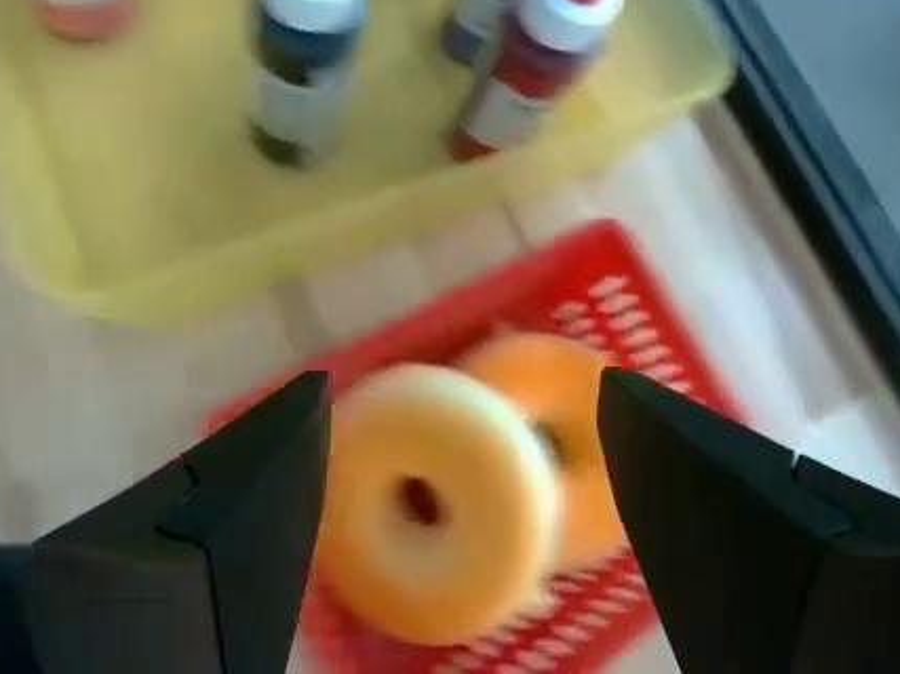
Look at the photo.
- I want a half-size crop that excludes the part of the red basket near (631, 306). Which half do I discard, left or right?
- Right.
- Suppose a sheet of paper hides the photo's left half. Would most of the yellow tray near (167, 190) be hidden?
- Yes.
